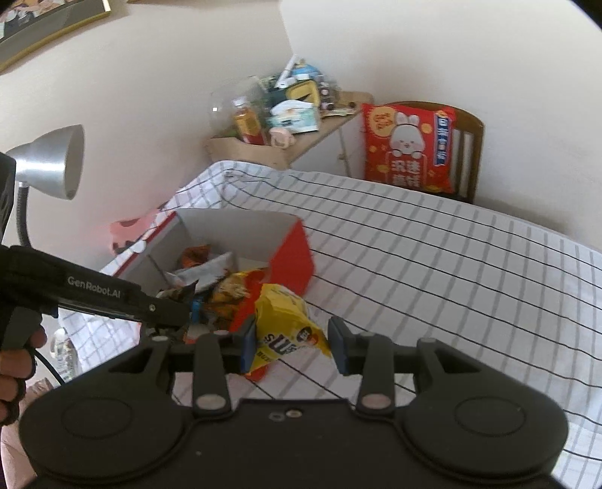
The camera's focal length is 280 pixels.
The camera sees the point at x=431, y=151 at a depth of 870 millimeters.
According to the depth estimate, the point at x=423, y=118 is 831 millimeters from the camera.
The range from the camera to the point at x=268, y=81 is 934 millimeters.
